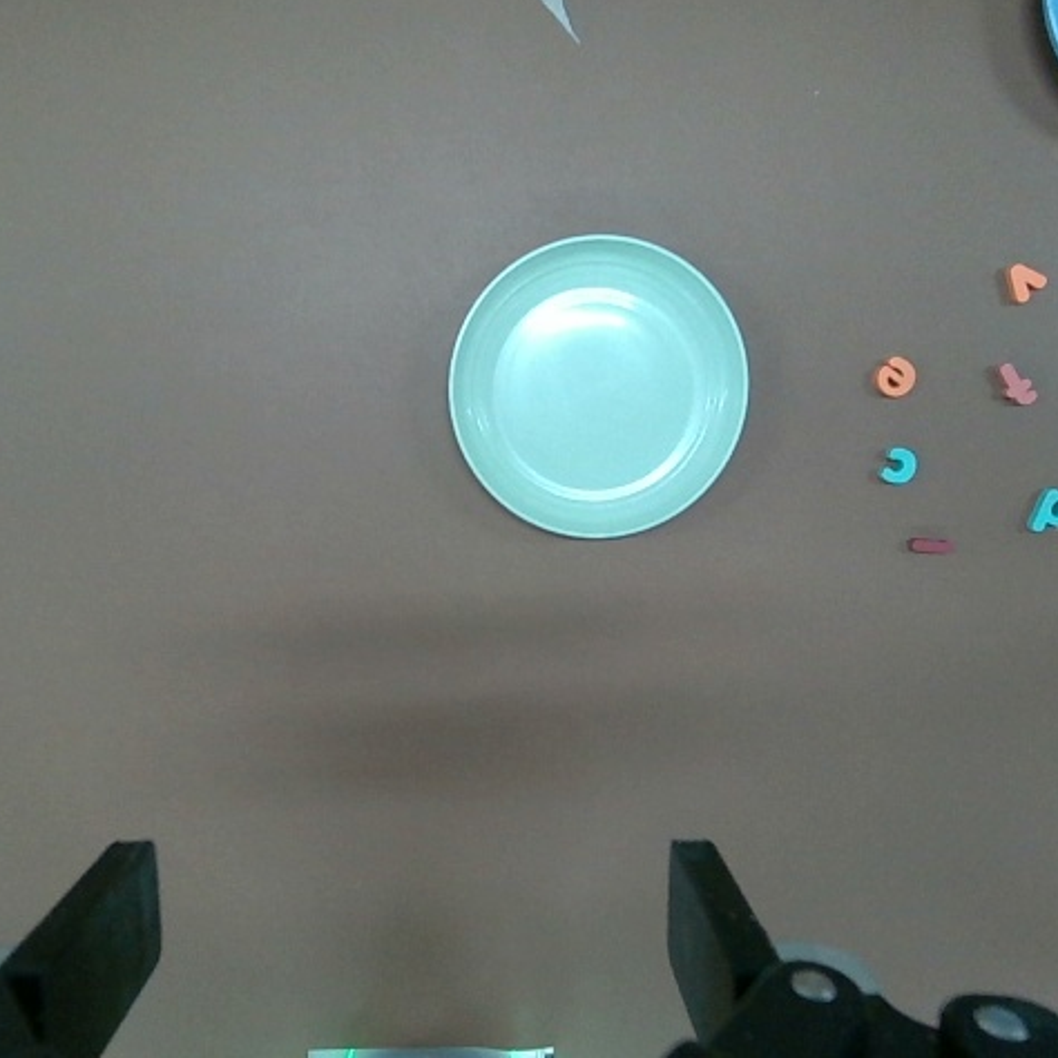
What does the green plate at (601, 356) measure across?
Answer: 19.6 centimetres
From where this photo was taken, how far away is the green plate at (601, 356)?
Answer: 58.4 centimetres
